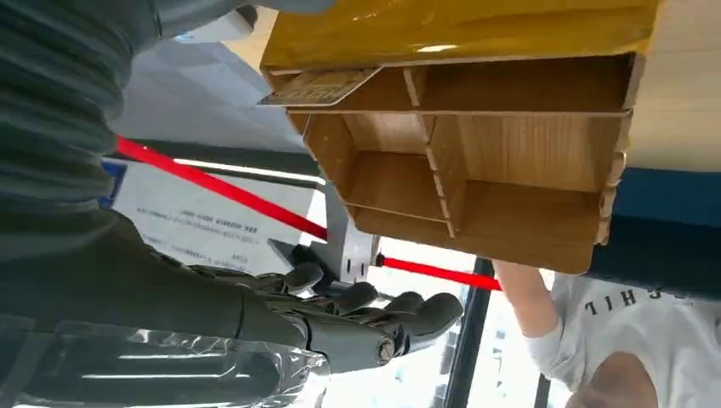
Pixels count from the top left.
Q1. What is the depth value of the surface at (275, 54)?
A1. 229 mm

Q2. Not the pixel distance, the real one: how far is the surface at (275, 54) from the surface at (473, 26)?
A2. 123 mm

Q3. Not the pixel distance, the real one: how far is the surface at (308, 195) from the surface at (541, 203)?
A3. 3258 mm

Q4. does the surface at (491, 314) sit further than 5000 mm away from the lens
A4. Nope

